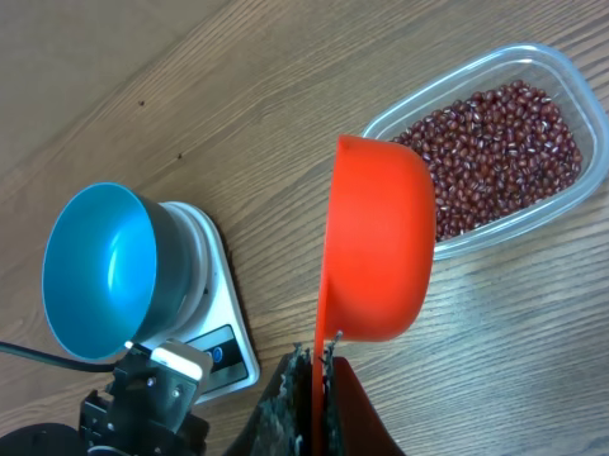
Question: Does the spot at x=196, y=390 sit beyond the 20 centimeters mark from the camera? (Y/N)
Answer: Y.

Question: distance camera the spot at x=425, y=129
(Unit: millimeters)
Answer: Roughly 308 millimeters from the viewpoint.

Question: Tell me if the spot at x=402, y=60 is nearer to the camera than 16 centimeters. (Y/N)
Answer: N.

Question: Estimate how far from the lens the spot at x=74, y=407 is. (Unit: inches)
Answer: Roughly 21.3 inches.

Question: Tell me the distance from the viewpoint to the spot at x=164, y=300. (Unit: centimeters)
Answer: Roughly 37.3 centimeters from the viewpoint.

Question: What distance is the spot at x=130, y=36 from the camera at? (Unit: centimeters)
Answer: It's 51.6 centimeters away.

